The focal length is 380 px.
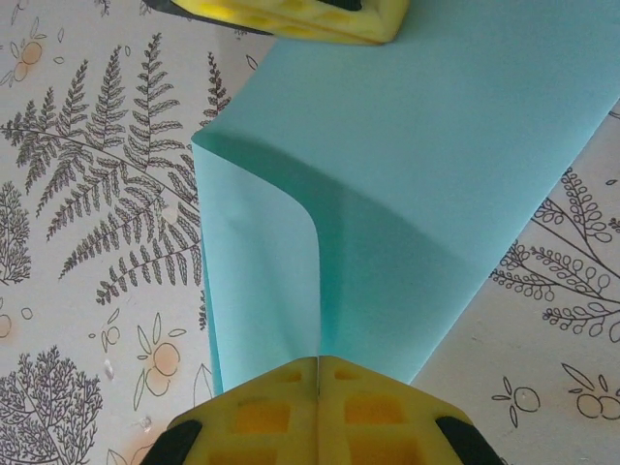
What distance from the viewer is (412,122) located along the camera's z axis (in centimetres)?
10.4

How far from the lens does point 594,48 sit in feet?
0.307

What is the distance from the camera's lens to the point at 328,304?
0.106 meters

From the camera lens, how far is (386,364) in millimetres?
100

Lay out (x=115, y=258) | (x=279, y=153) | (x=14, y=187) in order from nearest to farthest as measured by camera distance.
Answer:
(x=279, y=153) < (x=115, y=258) < (x=14, y=187)

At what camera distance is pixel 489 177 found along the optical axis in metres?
0.097

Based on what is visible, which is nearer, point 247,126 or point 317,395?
point 317,395

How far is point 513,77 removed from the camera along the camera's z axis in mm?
98

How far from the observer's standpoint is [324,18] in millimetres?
88

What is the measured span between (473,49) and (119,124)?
12.8 cm

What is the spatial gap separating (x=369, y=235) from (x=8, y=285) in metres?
0.151

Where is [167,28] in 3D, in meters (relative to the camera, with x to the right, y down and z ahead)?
(-0.057, -0.080, 0.147)

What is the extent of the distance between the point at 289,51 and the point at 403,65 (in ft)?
0.124

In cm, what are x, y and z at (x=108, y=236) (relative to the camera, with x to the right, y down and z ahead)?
(-7.6, 0.2, 14.0)

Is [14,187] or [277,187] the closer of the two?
[277,187]

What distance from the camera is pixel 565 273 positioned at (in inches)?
3.61

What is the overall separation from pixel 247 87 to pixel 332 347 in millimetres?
89
